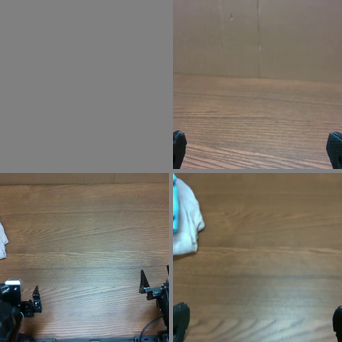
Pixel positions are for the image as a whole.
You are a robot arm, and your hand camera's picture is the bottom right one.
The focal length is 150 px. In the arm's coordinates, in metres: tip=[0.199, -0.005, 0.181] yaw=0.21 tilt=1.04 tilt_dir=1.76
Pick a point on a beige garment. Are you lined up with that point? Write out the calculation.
Beige garment: at (173, 238)
Spot straight below the gripper: (256, 341)
Gap right in the picture ~ -0.176 m
Gap up in the picture ~ 0.178 m
Picture right, in the arm's axes = (cos(yaw), sin(yaw)) = (cos(0.21), sin(0.21)) = (0.978, 0.208)
Picture up, in the arm's axes = (-sin(yaw), cos(yaw)) = (-0.208, 0.978)
Move = gap right * picture right + gap up * picture up = -0.176 * (0.978, 0.208) + 0.178 * (-0.208, 0.978) = (-0.209, 0.137) m
Target = tip + move = (0.199, -0.005) + (-0.209, 0.137) = (-0.010, 0.132) m
Distance to move = sqrt((-0.209)**2 + 0.137**2) = 0.250 m
Lined up (within 0.02 m)? 0.250 >= 0.02, so no
